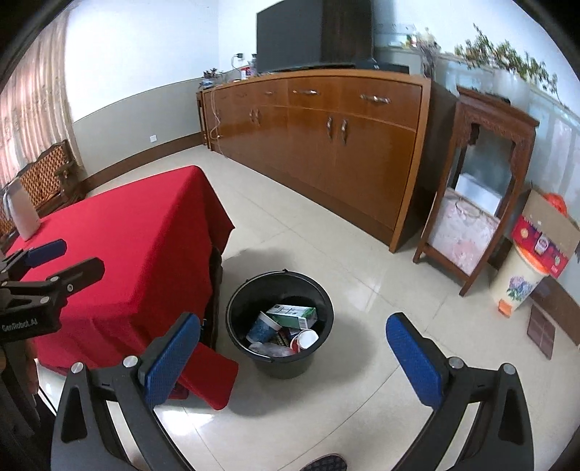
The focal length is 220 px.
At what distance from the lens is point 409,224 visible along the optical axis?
0.924 metres

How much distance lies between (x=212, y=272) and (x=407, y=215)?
0.812 m

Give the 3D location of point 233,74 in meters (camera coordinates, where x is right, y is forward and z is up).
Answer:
(-0.655, 1.863, 1.995)

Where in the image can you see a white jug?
(22, 214)

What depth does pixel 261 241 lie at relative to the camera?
1.056 meters

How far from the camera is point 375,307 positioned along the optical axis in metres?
0.765

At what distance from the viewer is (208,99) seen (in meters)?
1.799

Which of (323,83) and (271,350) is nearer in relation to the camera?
(271,350)

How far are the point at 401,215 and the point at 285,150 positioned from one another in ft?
2.643

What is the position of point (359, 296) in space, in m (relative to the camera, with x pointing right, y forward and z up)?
(0.255, 0.807, -0.174)

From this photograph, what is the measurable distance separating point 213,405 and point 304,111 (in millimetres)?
1261

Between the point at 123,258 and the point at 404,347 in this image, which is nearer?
the point at 404,347

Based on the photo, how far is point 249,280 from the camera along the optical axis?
54.9 cm

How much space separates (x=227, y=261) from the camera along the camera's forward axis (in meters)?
0.959

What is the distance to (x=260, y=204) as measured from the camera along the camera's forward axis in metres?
1.317

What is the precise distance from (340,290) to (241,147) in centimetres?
149.4

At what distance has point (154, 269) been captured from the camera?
308 mm

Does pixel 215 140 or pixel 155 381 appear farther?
pixel 215 140
